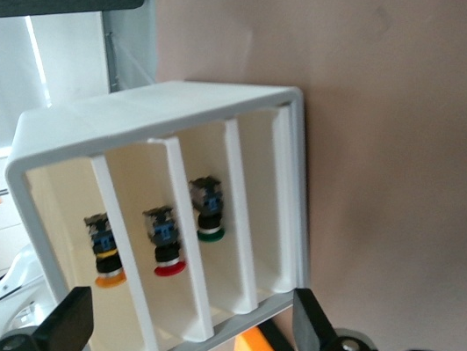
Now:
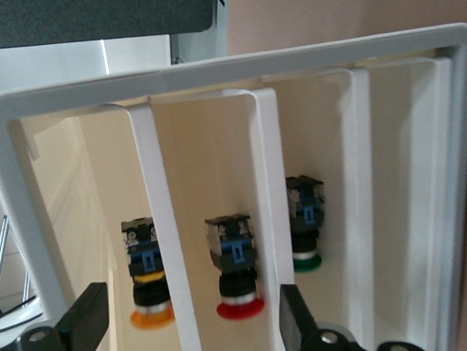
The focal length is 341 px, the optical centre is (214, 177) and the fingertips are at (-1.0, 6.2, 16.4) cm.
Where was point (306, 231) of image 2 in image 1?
[212, 215]
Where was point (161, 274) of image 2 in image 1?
[114, 251]
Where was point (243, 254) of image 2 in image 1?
[169, 233]
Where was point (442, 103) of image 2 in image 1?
[286, 133]
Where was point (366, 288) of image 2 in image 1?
[247, 248]
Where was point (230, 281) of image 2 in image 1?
[162, 252]
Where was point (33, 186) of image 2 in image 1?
[37, 210]
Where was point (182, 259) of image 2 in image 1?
[129, 241]
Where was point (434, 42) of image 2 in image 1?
[275, 100]
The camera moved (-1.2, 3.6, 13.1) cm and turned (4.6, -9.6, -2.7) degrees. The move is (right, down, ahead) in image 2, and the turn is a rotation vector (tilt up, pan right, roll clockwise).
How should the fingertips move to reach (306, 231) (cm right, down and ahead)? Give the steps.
Same point in image 1: (212, 215)
Lens distortion: small
Without the rotation = (212, 215) rotated by (-4.6, 9.6, 2.7) degrees = (267, 245)
Shift in x = 267 - 306 = -39 px
Pixels from centre = 267 - 214 = 53 px
Depth = (focal length * move right - pixels from centre * move ahead) / shift = (341 * (-1.2) - 53 * 13.1) / (-39) = (-409.2 - 694.3) / (-39) = -1103.5 / (-39) = 28.3 cm
Right of the camera = (x - centre x) * depth / focal length = (306 - 214) * 28.3 / 341 = 7.6 cm
Down from the camera = (y - centre y) * depth / focal length = (231 - 177) * 28.3 / 341 = 4.5 cm
From the fingertips = (right, down, depth) - fingertips = (7.6, 4.5, 28.3) - (-1.0, 6.2, 16.4) = (8.6, -1.7, 11.9) cm
If I closed now, would that point be between the fingertips? no
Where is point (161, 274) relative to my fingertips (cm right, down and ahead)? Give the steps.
Same point in image 1: (114, 251)
Lens distortion: small
Without the rotation = (114, 251) rotated by (-4.6, 9.6, 2.7) degrees = (168, 274)
Shift in x = 168 - 161 = 7 px, too small to triangulate
Estimated depth: about 24.9 cm
Right of the camera = (x - centre x) * depth / focal length = (161 - 214) * 24.9 / 341 = -3.9 cm
Down from the camera = (y - centre y) * depth / focal length = (274 - 177) * 24.9 / 341 = 7.1 cm
From the fingertips = (right, down, depth) - fingertips = (-3.9, 7.1, 24.9) - (-1.0, 6.2, 16.4) = (-2.9, 0.9, 8.5) cm
If I closed now, would that point be between the fingertips? no
